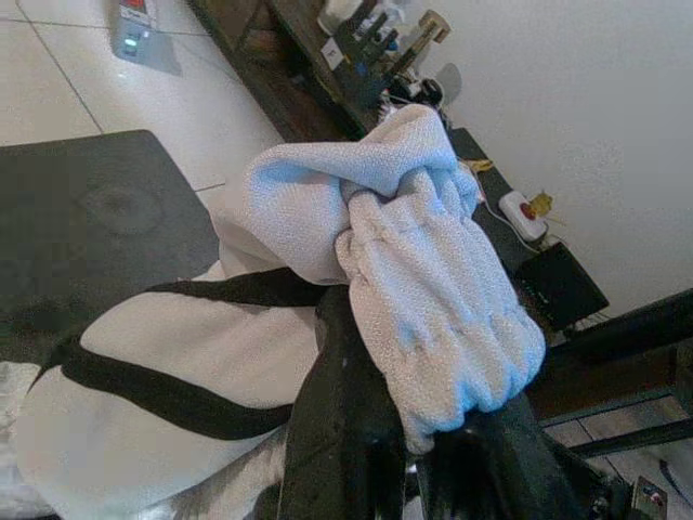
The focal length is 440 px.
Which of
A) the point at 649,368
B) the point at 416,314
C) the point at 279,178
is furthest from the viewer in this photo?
the point at 649,368

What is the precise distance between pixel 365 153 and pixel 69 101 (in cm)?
122.8

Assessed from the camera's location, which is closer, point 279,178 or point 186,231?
point 279,178

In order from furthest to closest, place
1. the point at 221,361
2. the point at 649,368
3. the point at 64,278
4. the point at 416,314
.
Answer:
the point at 649,368
the point at 64,278
the point at 221,361
the point at 416,314

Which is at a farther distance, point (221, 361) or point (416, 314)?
point (221, 361)

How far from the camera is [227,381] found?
11.3cm

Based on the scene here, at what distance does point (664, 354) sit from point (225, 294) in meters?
1.08

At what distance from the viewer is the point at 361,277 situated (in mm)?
74

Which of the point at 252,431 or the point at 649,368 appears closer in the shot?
the point at 252,431

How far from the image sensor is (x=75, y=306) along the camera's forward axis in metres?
0.50

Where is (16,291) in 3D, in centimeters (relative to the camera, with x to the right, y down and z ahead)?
(-36.4, 3.7, 47.6)

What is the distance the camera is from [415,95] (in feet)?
3.95

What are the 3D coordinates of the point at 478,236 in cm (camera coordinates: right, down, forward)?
(2.4, -0.4, 8.2)

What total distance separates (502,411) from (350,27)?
4.005ft

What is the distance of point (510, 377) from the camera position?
0.06 m

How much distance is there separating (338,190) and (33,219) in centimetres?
57.2

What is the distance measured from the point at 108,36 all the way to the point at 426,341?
1480 millimetres

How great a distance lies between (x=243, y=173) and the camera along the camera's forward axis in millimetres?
90

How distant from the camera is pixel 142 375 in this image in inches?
5.00

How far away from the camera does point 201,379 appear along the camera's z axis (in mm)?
116

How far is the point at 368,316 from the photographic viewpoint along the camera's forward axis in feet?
0.22

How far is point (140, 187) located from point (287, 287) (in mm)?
588

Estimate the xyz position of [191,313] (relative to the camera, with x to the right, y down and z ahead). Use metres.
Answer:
(-0.045, 0.016, 0.125)
